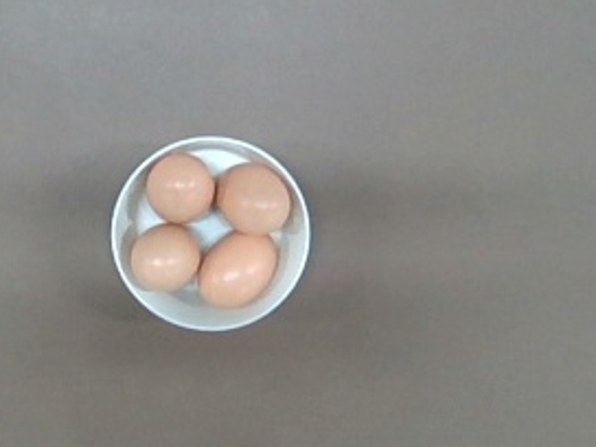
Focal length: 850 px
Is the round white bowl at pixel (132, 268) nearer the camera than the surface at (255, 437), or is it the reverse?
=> round white bowl at pixel (132, 268)
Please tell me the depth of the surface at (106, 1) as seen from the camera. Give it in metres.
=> 0.519
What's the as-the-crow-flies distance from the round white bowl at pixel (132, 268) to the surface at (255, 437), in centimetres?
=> 16.2
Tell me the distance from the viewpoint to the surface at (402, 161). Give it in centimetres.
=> 56.4
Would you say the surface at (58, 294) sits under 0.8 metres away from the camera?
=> yep
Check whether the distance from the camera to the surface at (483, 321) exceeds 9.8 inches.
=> yep
